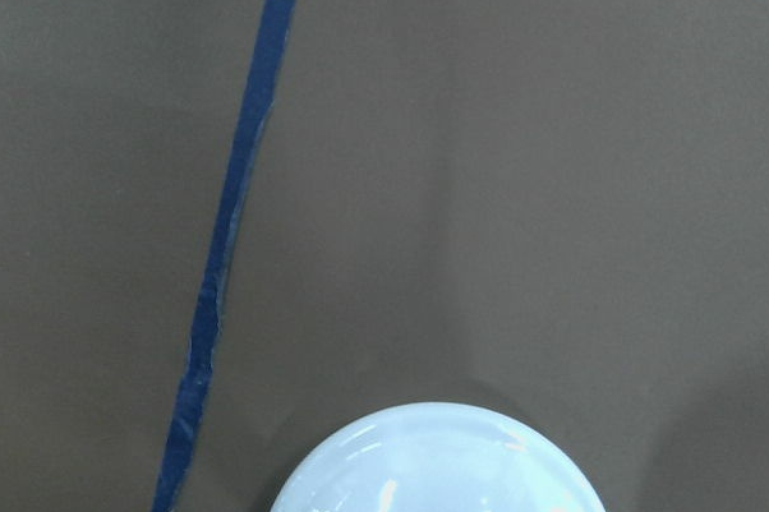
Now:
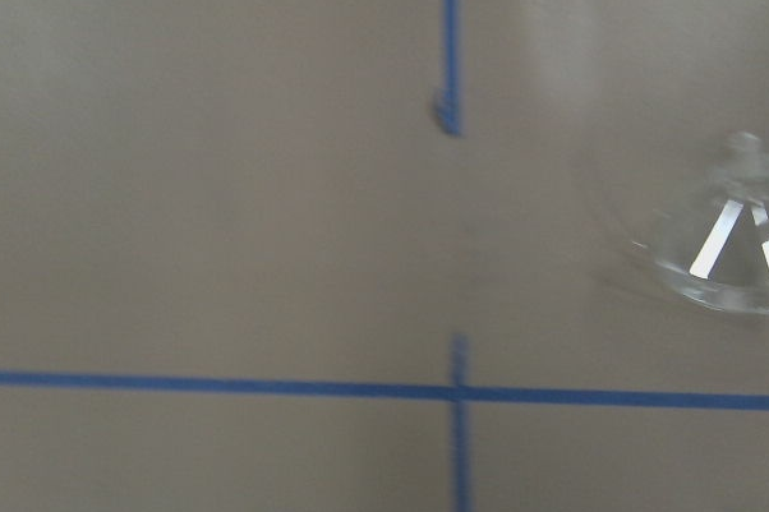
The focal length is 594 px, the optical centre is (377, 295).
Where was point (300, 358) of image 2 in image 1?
out of view
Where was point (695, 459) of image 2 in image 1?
[672, 70]
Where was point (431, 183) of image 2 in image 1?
out of view
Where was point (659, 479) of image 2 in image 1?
[589, 97]
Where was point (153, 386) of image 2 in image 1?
out of view
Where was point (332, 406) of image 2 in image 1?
out of view
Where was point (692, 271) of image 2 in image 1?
out of view
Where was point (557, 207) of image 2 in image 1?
out of view
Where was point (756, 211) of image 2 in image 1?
out of view
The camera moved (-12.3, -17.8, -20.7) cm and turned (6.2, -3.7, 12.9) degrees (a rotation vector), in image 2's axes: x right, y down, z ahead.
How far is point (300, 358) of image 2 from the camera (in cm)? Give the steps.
Match in image 1: out of view, so can't triangulate
Depth by eye: about 42.6 cm
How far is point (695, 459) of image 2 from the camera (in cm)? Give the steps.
Match in image 1: (672, 70)
Lens distortion: small
Corrected for the turn = (672, 70) rotated by (-6.2, 3.7, -12.9) degrees = (657, 72)
Disparity in y = 72 - 459 = -387 px
Pixels from centre = 72 - 295 = -223 px
Depth = (focal length * move down - pixels from centre * move ahead) / disparity = (594 * (-17.8) - (-223) * (-20.7)) / (-387) = (-10573.2 - 4616.1) / (-387) = -15189.3 / (-387) = 39.2 cm
